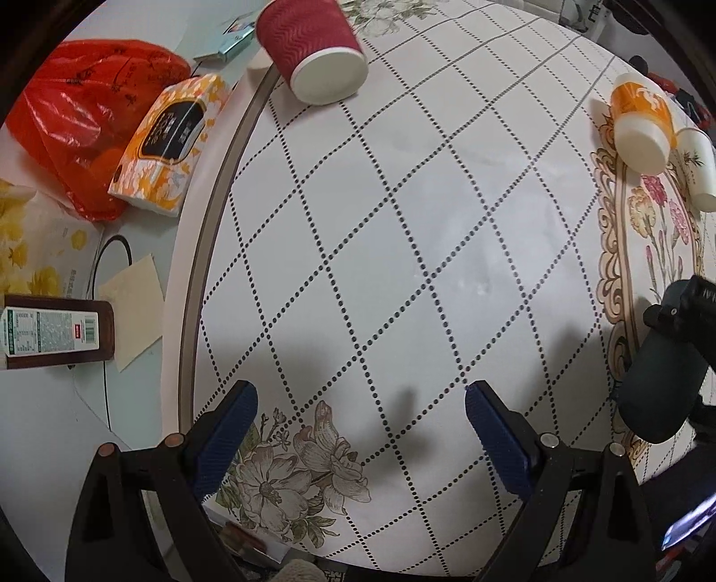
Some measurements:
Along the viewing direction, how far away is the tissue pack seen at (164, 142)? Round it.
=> 0.15 m.
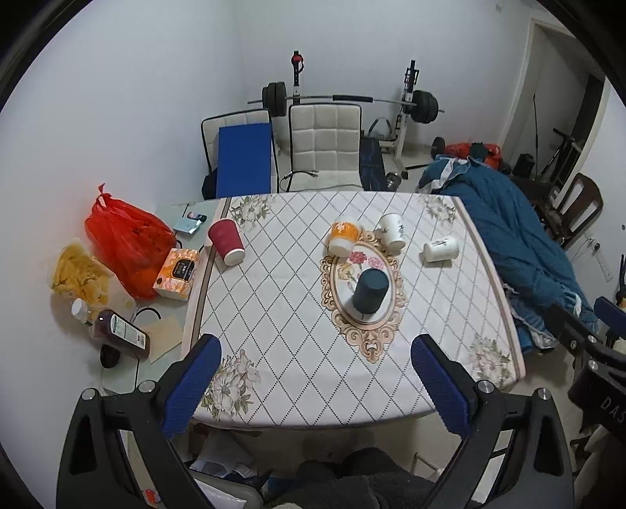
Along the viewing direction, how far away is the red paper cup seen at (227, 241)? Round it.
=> 0.58 m.
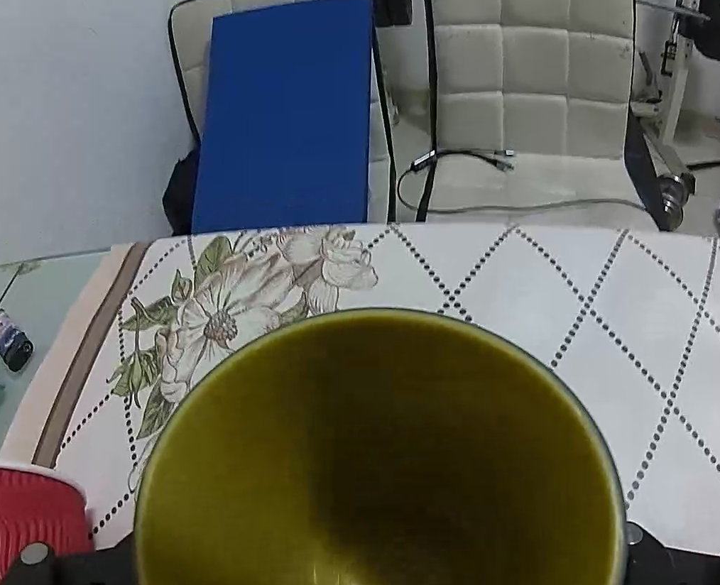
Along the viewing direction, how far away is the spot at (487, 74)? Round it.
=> 0.71 m.
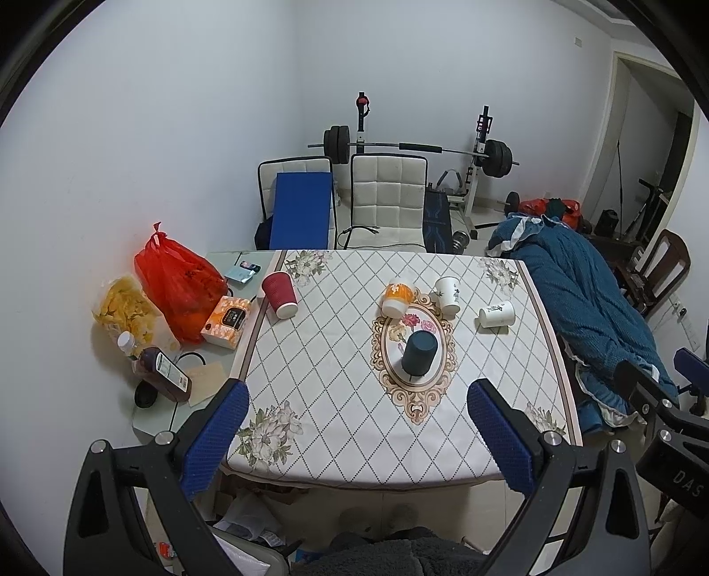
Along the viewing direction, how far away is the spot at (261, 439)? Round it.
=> 0.50 m.
